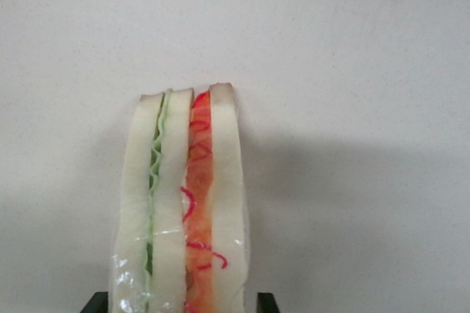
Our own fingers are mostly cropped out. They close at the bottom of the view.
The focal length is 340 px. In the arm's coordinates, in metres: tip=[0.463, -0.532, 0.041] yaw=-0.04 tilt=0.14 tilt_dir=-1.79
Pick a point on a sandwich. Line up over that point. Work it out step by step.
Sandwich: pixel (178, 270)
Spot straight below the gripper: (191, 265)
Gap right in the picture ≈ 0.001 m
Gap up in the picture ≈ 0.038 m
Picture right, in the arm's axes = (cos(yaw), sin(yaw)) = (cos(-0.04), sin(-0.04)) = (0.999, -0.040)
Picture up, in the arm's axes = (-sin(yaw), cos(yaw)) = (0.040, 0.999)
Move = gap right × picture right + gap up × picture up = 0.001 × (0.999, -0.040) + 0.038 × (0.040, 0.999) = (0.003, 0.038) m
Target = tip + move = (0.463, -0.532) + (0.003, 0.038) = (0.466, -0.494) m
Distance to move = √(0.003² + 0.038²) = 0.038 m
Already lined up (within 0.02 m)? 0.038 ≥ 0.02, so no
